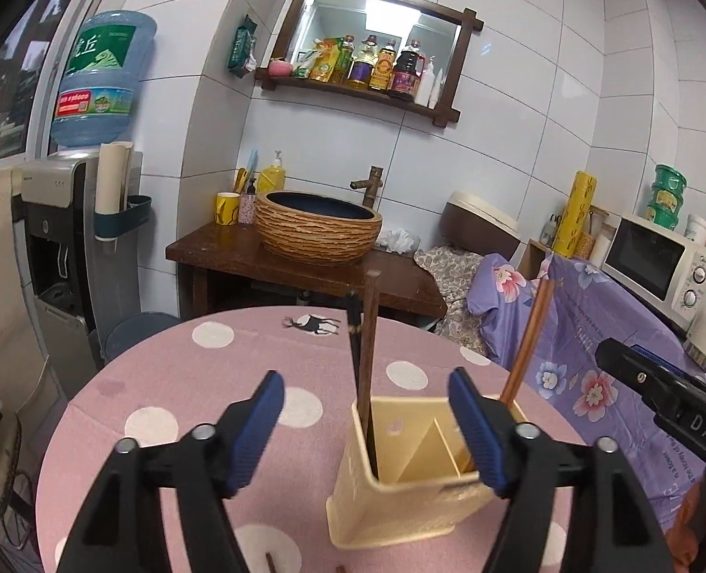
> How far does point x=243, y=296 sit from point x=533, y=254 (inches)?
48.1 inches
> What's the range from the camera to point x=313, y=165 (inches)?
41.9 inches
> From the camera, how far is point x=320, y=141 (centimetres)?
102.5 centimetres
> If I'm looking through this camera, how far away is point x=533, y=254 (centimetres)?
113.7 centimetres
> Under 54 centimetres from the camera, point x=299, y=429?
yep
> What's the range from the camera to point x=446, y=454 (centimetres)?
18.5 centimetres
